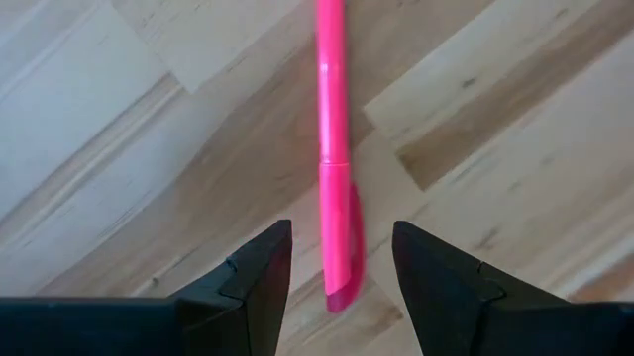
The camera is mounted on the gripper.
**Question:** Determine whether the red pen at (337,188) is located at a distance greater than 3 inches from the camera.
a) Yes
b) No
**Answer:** a)

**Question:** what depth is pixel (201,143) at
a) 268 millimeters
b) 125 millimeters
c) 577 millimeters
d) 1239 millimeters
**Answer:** b)

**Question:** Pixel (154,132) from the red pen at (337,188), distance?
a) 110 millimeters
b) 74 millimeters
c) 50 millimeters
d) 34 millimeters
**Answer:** b)

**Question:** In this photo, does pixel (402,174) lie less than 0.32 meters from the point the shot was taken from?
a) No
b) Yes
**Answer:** b)

